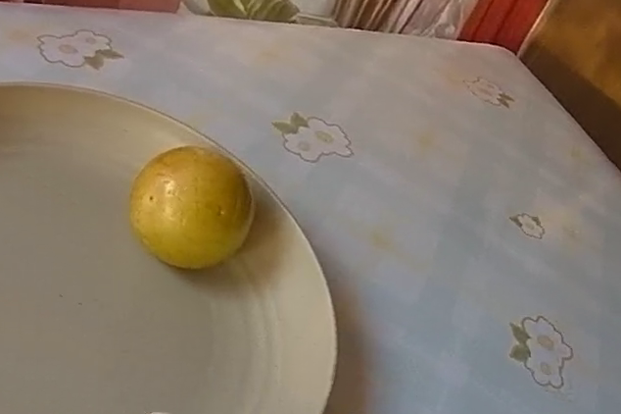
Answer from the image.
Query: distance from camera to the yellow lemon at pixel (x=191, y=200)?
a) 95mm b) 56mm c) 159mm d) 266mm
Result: d
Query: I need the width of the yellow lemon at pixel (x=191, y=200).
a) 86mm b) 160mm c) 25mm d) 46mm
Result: d
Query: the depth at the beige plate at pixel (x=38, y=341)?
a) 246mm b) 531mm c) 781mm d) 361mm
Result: a
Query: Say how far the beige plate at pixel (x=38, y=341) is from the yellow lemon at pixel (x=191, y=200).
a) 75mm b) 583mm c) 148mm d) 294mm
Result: a
